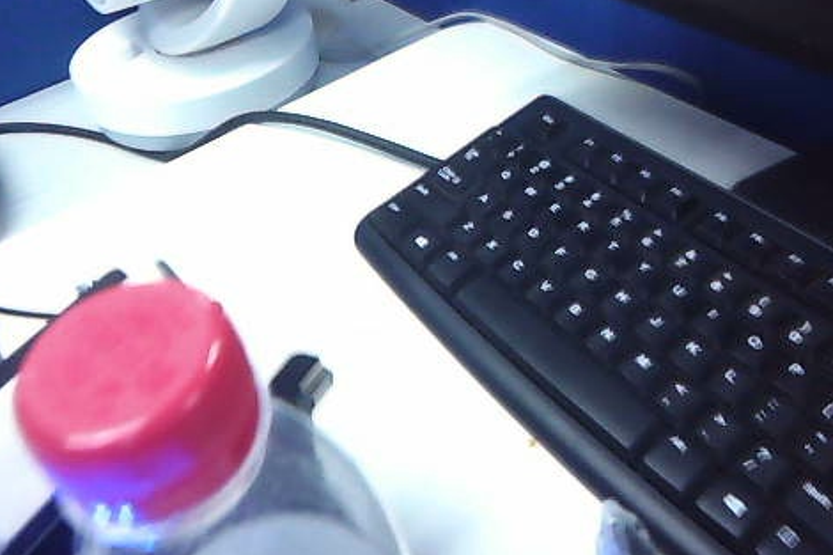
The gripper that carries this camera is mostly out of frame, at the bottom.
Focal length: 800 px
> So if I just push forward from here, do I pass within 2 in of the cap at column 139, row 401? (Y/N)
Y
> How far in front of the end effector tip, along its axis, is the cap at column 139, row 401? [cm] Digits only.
1.2
